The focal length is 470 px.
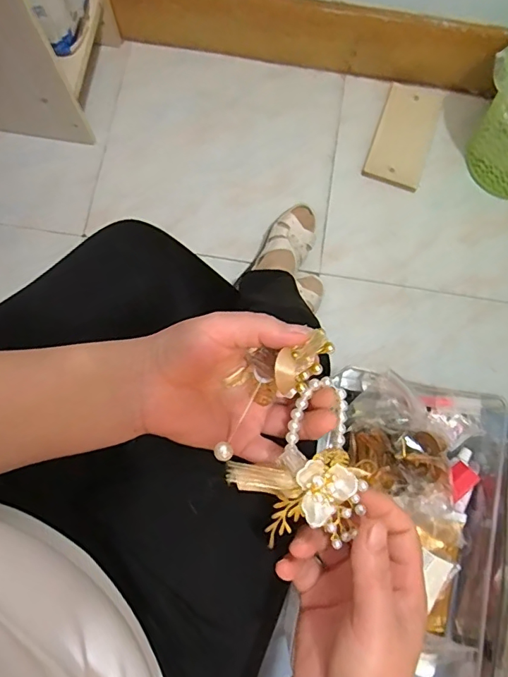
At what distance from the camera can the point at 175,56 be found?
1.081 meters

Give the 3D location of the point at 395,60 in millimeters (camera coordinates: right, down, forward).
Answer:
(315, -619, 1052)

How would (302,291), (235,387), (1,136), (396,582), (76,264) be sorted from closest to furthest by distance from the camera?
(396,582), (235,387), (76,264), (302,291), (1,136)

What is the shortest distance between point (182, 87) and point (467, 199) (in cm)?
68.1

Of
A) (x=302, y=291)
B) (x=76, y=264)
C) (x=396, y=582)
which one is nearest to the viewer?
(x=396, y=582)

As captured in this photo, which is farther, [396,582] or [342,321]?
[342,321]

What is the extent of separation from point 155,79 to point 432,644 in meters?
1.130

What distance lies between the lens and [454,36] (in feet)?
3.238

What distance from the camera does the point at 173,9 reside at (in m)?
0.995

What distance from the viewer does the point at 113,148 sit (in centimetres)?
103.6

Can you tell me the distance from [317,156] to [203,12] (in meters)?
0.377

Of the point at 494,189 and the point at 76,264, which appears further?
the point at 494,189

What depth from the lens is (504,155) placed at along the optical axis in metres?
0.951

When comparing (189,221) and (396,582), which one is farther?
(189,221)

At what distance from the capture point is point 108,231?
1.621ft

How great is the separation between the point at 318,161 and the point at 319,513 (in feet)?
3.092

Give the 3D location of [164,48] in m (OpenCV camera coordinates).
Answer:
(-0.207, -0.668, 1.088)

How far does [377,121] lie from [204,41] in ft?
1.407

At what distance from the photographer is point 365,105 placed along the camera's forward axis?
3.564 feet

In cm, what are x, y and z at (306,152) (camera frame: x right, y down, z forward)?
(11.8, -41.9, 106.5)

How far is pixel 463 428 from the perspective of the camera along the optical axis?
46.3 cm

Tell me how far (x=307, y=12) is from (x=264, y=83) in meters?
0.165

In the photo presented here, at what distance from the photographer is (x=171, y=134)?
1045mm
